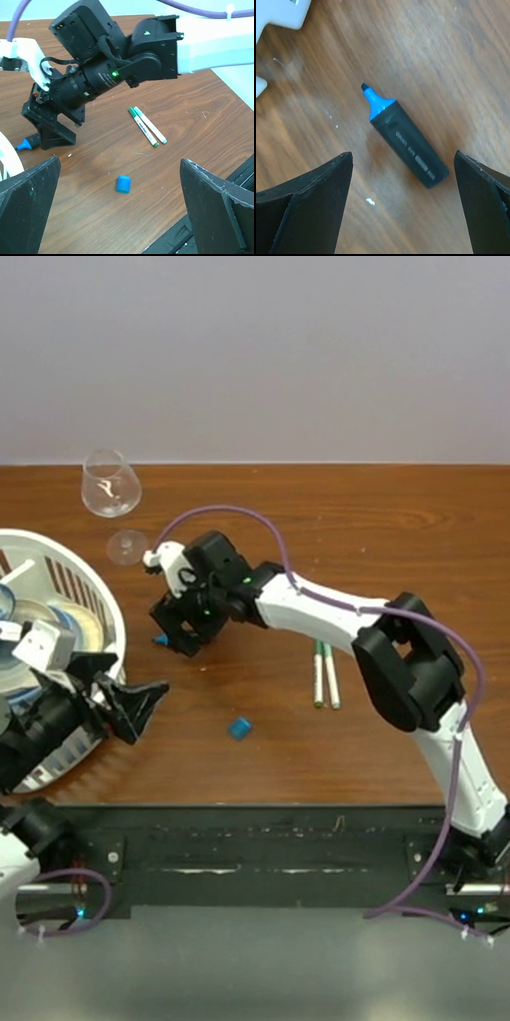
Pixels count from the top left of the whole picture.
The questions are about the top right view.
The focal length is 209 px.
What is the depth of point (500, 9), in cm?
15.5
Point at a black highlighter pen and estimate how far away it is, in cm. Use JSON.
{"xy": [405, 140], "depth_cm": 16.1}
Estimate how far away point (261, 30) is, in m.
0.129
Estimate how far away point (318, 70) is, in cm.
17.6
